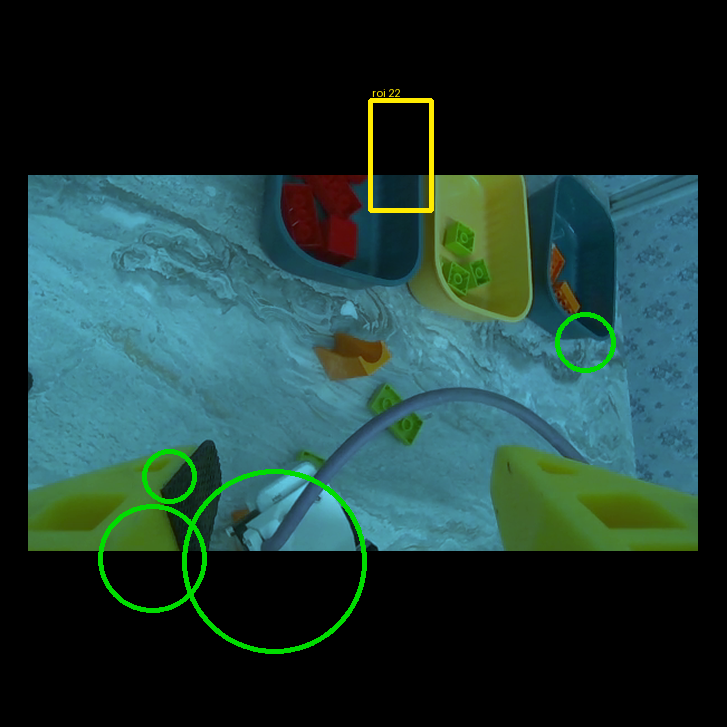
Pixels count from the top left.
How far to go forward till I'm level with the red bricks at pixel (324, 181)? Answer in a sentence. The approach depth from the fingertips to the red bricks at pixel (324, 181) is about 394 mm.
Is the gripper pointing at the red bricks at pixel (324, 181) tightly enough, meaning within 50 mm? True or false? true
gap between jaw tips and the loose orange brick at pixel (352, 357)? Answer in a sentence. The gap between the jaw tips and the loose orange brick at pixel (352, 357) is about 303 mm.
